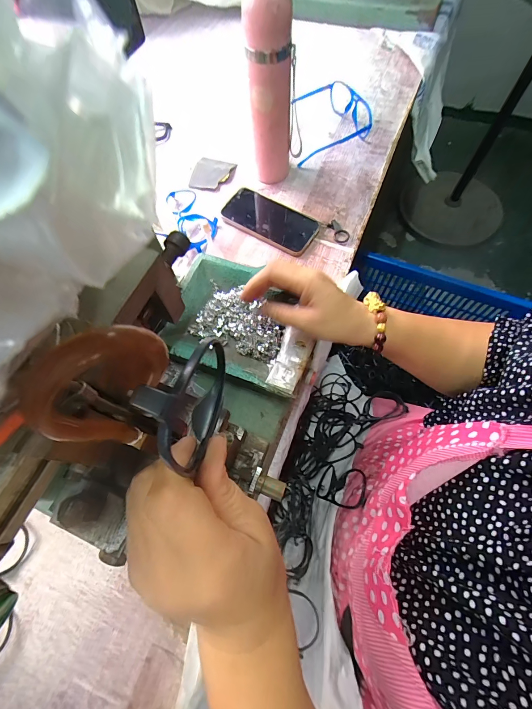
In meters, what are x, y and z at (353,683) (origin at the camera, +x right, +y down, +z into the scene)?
(0.094, 0.353, 0.343)

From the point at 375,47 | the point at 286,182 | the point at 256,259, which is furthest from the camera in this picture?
the point at 375,47

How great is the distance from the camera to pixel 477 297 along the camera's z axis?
0.877 metres

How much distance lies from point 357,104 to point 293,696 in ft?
2.578

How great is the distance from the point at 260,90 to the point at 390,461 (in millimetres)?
518

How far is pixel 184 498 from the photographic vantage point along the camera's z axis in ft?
0.432

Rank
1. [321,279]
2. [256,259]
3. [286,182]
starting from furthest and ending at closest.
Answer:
[286,182]
[256,259]
[321,279]

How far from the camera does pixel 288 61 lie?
42.0 cm

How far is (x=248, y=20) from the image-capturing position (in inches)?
15.36

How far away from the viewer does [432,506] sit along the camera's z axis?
10.23 inches

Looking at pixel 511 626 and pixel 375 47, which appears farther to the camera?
pixel 375 47

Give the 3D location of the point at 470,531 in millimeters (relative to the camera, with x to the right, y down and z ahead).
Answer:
(147, 127, 229)

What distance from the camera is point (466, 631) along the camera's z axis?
19.7 centimetres

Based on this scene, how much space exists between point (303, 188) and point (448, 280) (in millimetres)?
533

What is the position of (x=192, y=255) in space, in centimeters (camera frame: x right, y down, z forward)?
(-12.0, -16.0, 51.8)

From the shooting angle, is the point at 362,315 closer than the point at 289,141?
Yes

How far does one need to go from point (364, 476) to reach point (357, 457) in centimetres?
6.8

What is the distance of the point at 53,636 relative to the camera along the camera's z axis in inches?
13.19

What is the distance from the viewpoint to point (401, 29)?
735mm

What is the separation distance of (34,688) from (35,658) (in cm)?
2.4

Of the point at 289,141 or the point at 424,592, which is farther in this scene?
the point at 289,141

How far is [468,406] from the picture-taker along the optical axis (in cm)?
29.7

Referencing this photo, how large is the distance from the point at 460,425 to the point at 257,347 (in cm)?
22.3
